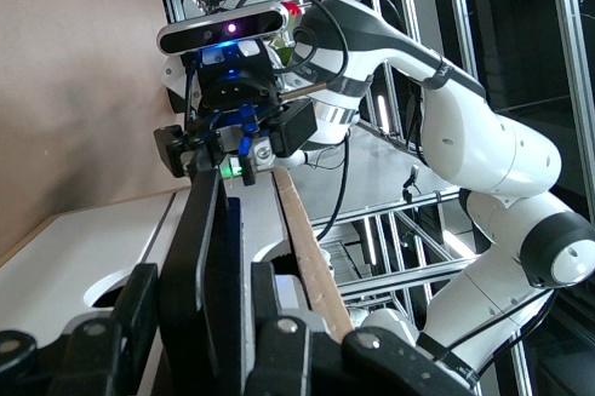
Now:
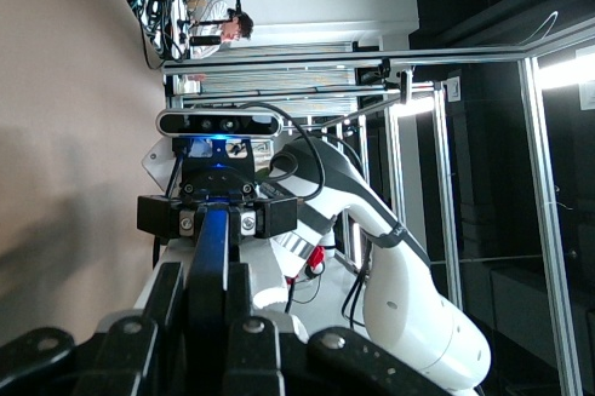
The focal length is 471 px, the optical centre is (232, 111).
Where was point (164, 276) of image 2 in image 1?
on the gripper
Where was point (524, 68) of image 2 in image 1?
out of view
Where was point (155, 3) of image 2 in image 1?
out of view
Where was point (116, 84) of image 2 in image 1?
out of view
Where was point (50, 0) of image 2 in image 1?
out of view
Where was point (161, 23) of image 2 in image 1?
out of view
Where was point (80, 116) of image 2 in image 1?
out of view
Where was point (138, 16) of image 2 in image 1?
out of view
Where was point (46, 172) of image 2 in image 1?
out of view
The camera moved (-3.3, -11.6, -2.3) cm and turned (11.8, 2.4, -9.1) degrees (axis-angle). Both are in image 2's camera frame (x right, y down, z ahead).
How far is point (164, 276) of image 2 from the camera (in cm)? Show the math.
Match in image 1: it moves with the camera, so can't triangulate
Depth ~ 14.8 cm
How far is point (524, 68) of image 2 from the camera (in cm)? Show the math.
Match in image 1: out of view, so can't triangulate
Depth ~ 154.2 cm
